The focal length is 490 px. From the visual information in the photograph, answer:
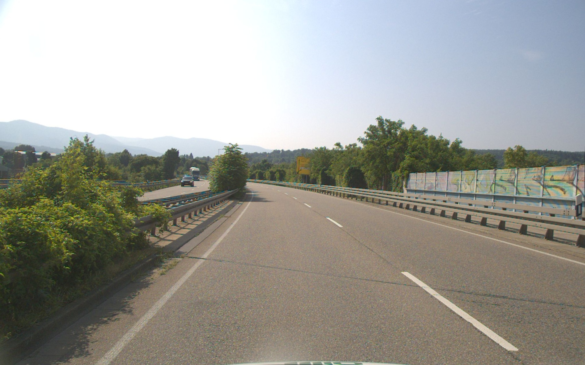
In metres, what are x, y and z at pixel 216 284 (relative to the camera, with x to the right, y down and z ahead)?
(-1.19, 1.47, 7.26)

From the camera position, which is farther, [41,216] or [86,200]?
[86,200]

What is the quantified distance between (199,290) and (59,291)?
5.96ft

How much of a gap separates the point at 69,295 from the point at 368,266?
4985 millimetres

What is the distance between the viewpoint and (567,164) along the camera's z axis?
17.1 m

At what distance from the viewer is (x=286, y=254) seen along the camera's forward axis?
10112mm

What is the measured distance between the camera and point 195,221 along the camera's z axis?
1650cm

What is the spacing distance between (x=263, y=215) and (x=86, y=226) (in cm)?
1456

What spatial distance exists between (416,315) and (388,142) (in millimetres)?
38495

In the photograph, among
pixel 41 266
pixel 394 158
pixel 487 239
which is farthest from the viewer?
pixel 394 158

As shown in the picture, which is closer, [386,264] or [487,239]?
[386,264]

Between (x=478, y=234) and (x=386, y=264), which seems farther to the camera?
(x=478, y=234)

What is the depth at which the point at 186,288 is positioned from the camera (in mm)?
6975

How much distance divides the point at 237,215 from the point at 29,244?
15.7 meters

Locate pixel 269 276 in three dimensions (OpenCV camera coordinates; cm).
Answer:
(-44, 148, 786)

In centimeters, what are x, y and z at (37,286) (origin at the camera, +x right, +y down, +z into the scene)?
(-278, 109, 525)

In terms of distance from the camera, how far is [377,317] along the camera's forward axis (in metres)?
5.57

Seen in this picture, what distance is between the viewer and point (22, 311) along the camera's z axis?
5039 millimetres

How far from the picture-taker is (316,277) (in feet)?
25.4

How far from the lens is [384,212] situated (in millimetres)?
23358

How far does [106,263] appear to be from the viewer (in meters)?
7.86

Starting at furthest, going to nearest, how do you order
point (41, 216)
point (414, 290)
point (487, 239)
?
1. point (487, 239)
2. point (414, 290)
3. point (41, 216)

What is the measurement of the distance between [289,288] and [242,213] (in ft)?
48.6
